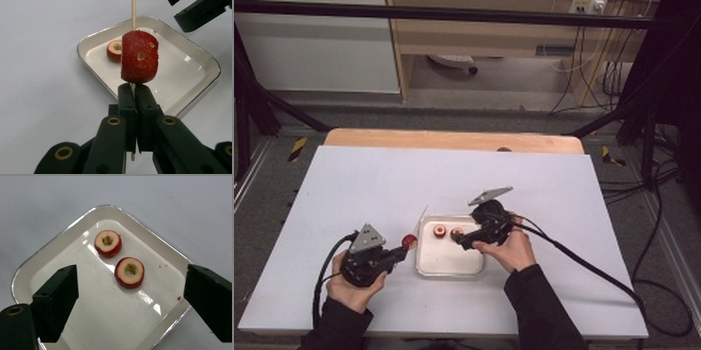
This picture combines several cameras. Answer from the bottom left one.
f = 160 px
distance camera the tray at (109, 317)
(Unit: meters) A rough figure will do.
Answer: approximately 0.15 meters
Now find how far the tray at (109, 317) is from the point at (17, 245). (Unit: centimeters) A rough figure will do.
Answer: approximately 16 centimeters
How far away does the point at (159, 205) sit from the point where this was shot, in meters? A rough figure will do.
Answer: approximately 0.20 meters
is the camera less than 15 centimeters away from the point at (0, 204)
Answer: no
